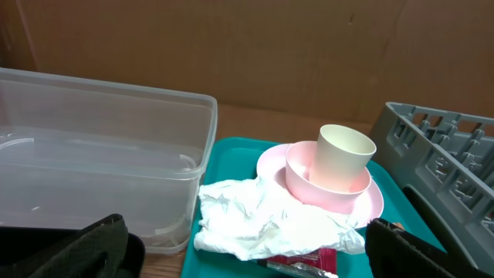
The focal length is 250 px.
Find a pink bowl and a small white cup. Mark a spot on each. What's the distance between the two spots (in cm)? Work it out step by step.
Pink bowl: pixel (335, 201), depth ≈ 31.7 cm
Small white cup: pixel (352, 154), depth ≈ 31.1 cm
Offset in the image plane ≈ 6.2 cm
Depth offset = 31.7 - 31.1 = 0.6 cm
Total distance = √(offset in the image plane² + depth offset²) = √(6.2² + 0.6²) = 6.2 cm
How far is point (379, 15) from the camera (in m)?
0.522
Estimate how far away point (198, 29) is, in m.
0.552
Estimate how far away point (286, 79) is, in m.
0.597
